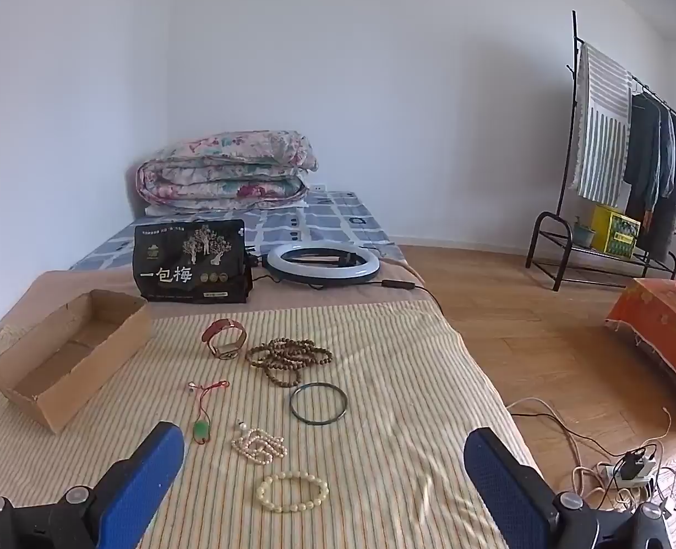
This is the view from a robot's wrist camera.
1. Report the point-to-point distance between the point at <45, 242> and the point at <496, 481>. Measure in cm.
roughly 107.9 cm
2. From where this photo was taken, how far away is the point at <323, 528> (cm)?
roughly 24.0 cm
3. 130 cm — is the point at <238, 305> closer than that to the camera? (yes/no)
yes
